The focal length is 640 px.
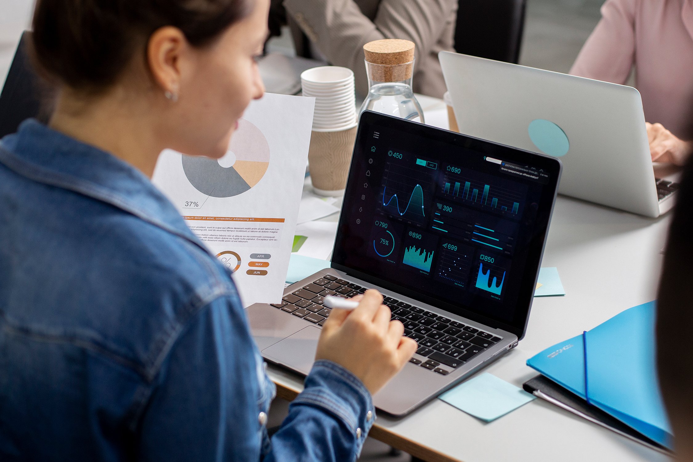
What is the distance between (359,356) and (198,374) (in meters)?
0.23

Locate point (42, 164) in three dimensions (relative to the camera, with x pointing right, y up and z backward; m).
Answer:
(-0.25, 0.05, -0.52)

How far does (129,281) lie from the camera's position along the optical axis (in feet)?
1.57

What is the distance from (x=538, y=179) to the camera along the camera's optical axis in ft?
2.82

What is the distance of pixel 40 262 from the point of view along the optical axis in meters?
0.49

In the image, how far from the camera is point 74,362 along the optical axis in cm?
48

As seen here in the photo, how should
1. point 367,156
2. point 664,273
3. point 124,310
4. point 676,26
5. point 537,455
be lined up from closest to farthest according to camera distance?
point 664,273
point 124,310
point 537,455
point 367,156
point 676,26

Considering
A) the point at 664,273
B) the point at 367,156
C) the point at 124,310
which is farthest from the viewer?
the point at 367,156

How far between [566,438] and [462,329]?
21 centimetres

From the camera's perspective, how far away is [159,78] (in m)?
0.52

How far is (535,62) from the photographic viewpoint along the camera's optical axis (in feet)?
15.3

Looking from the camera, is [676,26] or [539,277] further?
[676,26]

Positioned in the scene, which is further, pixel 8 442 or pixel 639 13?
pixel 639 13

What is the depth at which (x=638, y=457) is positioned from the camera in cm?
69

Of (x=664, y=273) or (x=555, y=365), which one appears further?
(x=555, y=365)

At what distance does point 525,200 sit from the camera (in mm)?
869

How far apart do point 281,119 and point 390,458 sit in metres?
0.88

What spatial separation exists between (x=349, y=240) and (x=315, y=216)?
253 millimetres

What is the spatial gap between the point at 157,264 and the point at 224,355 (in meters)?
0.10

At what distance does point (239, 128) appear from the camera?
102 cm

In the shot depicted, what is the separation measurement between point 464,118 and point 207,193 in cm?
58

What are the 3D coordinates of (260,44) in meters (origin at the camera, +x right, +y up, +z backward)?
(-0.08, 0.18, -0.60)

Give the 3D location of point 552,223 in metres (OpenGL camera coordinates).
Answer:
(0.39, 0.01, -1.21)
